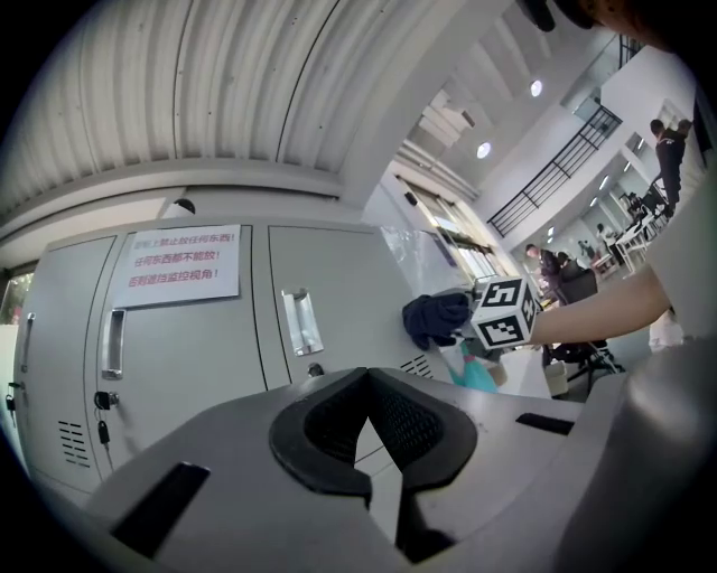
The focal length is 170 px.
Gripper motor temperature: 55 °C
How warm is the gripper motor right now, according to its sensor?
The gripper motor is at 55 °C.
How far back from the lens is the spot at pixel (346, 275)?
334 mm.
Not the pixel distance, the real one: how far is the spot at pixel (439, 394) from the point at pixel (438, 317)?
193 mm.
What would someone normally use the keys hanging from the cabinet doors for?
Locking and unlocking the doors
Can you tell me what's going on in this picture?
A gripper with dark jaws faces a row of grey metal lockers with a paper sign in red writing, while an arm with a black-and-white marker cube reaches in from the right and people are visible in a large indoor space behind.
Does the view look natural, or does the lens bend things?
The wide-angle lens visibly bends straight lines, and the corners of the picture are black.
